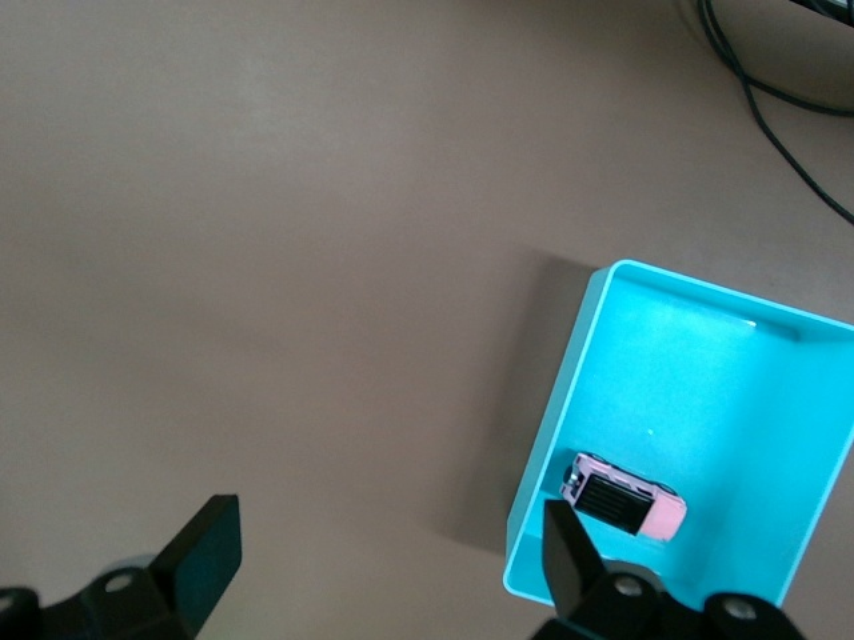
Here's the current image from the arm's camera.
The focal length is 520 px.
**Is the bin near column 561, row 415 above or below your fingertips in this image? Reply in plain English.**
The bin near column 561, row 415 appears above the fingertips in the image.

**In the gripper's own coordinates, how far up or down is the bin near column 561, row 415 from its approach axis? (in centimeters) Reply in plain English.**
The gripper's vertical error to the bin near column 561, row 415, expressed in its own frame, is 5.7 centimeters down.

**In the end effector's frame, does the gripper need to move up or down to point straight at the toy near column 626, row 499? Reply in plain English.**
To aim directly at the toy near column 626, row 499, the end effector must shift, in its own frame, down.

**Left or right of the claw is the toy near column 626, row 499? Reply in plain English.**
For alignment with the toy near column 626, row 499, the direction of travel is right.

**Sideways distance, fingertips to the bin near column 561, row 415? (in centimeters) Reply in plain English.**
With respect to the gripper tips, the lateral displacement of the bin near column 561, row 415 is 13.0 centimeters to the right.

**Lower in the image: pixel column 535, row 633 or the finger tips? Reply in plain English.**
Pixel column 535, row 633 is lower in the image.

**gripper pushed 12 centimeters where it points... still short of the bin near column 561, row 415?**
yes

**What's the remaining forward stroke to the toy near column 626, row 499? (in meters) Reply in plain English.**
Measured along the approach axis, the fingertips are short of the toy near column 626, row 499 by 0.331 meters.

